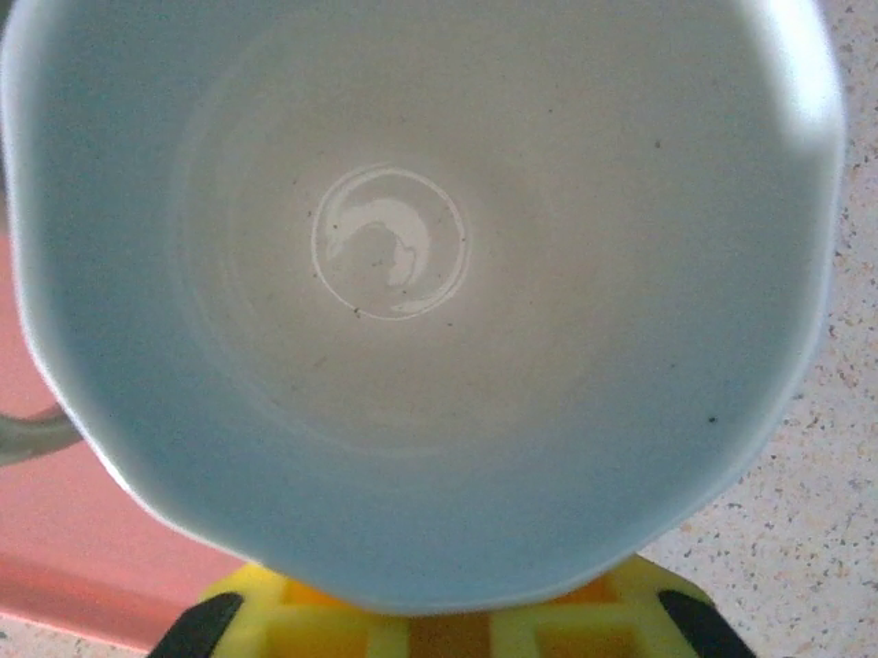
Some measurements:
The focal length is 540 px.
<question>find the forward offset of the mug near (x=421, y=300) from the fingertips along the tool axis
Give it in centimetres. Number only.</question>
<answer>7.5</answer>
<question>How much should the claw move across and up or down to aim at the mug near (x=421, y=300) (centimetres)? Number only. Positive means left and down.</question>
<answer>(+0.7, -1.2)</answer>
